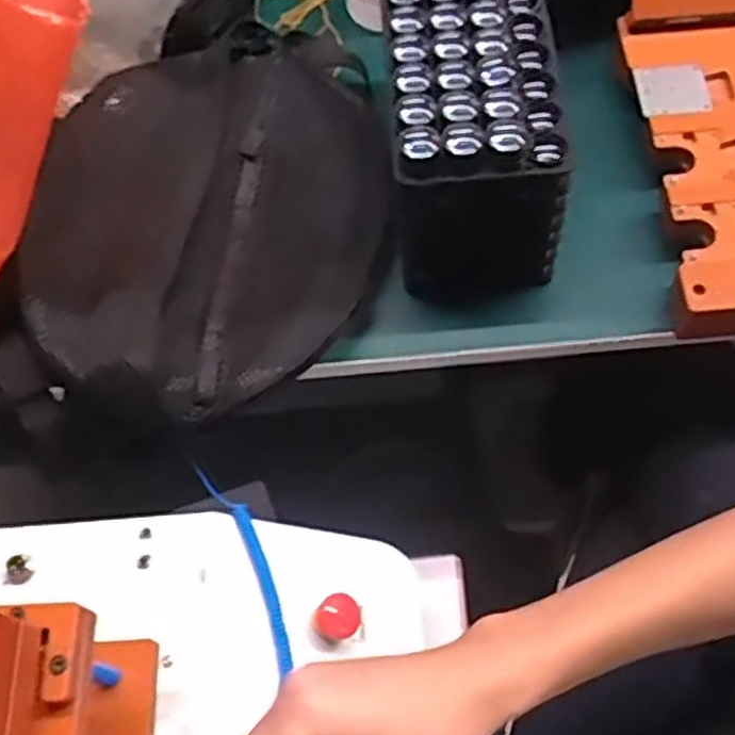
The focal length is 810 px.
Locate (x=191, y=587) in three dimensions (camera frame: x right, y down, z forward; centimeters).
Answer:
(-10.4, 13.2, 47.9)

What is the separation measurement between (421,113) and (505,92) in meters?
0.049

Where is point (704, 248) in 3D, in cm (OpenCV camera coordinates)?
(21.2, -7.4, 50.0)

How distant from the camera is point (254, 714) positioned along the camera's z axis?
45.5 cm

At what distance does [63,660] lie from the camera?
0.327m

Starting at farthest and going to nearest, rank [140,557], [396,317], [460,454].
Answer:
[460,454]
[396,317]
[140,557]

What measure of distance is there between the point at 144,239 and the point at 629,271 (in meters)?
0.318

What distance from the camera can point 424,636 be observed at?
0.596 meters

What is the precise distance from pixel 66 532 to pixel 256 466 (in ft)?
2.422

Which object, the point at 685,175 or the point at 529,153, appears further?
the point at 685,175

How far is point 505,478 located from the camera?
105.9cm

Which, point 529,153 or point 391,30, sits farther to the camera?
point 391,30

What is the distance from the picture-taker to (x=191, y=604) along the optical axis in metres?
0.474

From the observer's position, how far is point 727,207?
512 mm

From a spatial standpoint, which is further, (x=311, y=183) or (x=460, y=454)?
(x=460, y=454)

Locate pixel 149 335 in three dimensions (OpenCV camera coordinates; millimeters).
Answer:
(-128, -18, 494)

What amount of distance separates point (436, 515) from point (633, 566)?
2.422 ft

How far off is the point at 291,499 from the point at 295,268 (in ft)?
2.460

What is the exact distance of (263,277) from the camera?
0.548 meters

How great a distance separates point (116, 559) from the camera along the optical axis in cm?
49.3

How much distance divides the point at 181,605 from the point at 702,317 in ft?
1.179

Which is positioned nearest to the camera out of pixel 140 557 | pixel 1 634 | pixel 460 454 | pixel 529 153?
pixel 1 634

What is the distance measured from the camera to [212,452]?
4.096 ft
